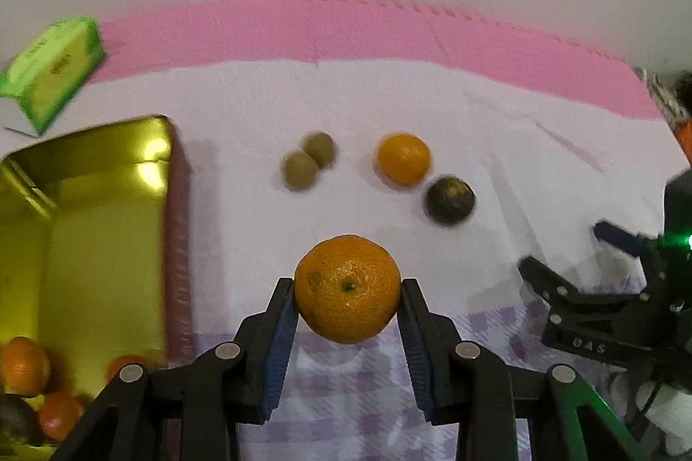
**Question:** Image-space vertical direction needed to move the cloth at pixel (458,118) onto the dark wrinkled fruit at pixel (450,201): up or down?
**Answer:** down

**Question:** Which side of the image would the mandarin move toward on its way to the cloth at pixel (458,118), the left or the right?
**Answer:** right

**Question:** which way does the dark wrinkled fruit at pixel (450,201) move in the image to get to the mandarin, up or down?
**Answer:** down

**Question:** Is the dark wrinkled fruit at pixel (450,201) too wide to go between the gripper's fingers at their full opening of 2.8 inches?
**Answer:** no

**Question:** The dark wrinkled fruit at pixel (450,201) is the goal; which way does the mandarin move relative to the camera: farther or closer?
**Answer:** farther

